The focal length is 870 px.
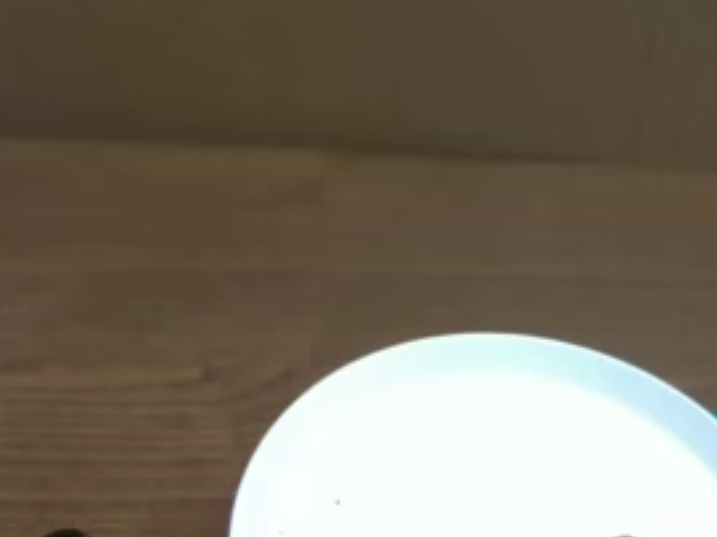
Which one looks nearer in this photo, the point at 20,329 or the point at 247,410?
the point at 247,410

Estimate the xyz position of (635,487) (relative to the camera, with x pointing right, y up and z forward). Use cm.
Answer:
(10.0, -8.0, 30.3)

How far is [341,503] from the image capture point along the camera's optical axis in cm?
29.6

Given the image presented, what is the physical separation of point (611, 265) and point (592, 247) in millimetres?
22

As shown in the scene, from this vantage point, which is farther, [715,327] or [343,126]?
[343,126]

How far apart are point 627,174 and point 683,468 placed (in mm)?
321

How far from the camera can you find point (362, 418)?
31.5 cm

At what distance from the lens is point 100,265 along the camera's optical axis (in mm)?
478

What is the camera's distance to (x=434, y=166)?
0.588 m

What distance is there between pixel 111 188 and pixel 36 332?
0.149m

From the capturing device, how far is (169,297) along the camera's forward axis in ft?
1.483

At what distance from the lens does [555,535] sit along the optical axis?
28.8 centimetres

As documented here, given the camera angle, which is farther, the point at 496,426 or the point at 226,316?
the point at 226,316

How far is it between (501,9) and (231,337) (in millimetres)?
289

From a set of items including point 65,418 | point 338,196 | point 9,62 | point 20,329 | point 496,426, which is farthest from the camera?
point 9,62

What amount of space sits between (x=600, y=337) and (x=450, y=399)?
123 mm

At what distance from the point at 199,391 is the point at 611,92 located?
35.5 centimetres

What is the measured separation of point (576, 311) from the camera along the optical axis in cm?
43.8

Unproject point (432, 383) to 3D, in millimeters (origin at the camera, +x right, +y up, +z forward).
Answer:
(28, -43, 327)

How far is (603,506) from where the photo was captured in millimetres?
298

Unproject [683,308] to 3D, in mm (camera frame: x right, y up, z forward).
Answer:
(172, -21, 439)

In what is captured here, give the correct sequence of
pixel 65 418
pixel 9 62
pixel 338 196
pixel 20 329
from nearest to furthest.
pixel 65 418, pixel 20 329, pixel 338 196, pixel 9 62

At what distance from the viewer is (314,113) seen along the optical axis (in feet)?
2.020
